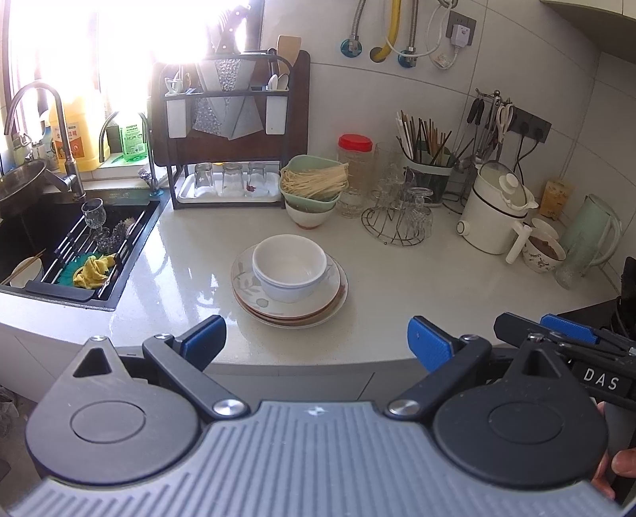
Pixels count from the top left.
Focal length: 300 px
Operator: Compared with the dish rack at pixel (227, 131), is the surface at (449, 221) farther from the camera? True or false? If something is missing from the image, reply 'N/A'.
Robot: true
